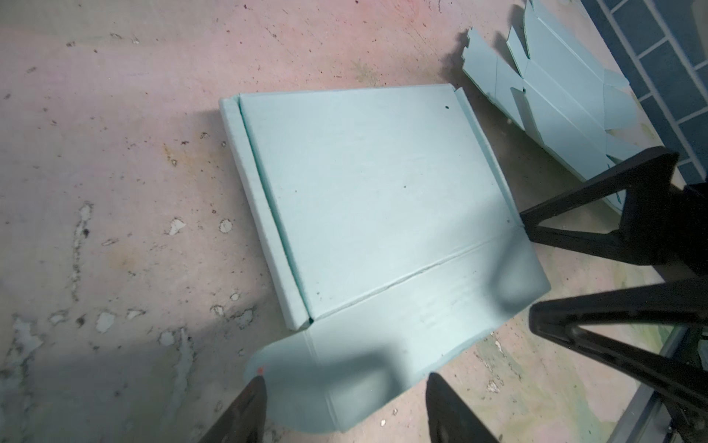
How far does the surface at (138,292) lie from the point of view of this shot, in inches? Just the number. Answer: 4.6
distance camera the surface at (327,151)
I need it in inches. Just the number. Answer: 4.9
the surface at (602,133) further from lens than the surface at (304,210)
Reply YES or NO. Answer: YES
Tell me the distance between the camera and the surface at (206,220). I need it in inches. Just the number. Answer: 5.3
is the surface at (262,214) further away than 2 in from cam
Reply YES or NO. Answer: YES
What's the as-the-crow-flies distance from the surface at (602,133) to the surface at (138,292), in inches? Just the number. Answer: 20.3
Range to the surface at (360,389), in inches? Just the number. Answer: 3.9
